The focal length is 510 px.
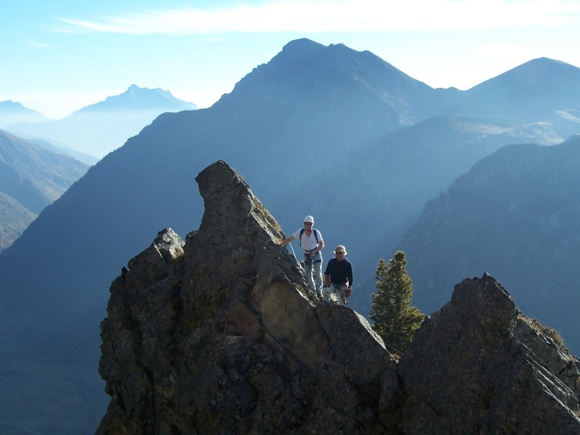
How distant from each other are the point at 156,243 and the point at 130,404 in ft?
24.9

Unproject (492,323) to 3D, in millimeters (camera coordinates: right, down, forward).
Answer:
(6687, 3490, 16869)

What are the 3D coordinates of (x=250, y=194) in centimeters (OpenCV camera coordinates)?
(-184, -106, 2368)

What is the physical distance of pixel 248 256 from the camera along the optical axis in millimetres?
22290

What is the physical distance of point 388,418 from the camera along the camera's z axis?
17.5 m

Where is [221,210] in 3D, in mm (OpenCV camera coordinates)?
(-3109, -330, 23291)

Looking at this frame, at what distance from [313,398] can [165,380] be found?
637cm

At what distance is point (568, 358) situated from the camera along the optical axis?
68.2 feet

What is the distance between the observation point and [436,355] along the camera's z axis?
17468mm

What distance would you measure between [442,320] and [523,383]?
3408 millimetres

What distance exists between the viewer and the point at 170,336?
2194 cm

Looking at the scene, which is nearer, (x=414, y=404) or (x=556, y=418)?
(x=556, y=418)

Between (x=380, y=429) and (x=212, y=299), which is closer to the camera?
(x=380, y=429)

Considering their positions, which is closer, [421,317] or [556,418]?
[556,418]

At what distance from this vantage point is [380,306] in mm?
35360

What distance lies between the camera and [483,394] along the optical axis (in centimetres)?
1628

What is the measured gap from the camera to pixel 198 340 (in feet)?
66.7

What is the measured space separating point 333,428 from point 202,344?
6.03 metres

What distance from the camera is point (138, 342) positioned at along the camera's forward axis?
72.7 feet

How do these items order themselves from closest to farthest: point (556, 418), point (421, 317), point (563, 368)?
1. point (556, 418)
2. point (563, 368)
3. point (421, 317)

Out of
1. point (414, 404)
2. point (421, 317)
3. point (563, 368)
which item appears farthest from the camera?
point (421, 317)

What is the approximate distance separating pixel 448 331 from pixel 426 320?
1367 mm

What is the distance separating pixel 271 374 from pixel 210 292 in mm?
5082
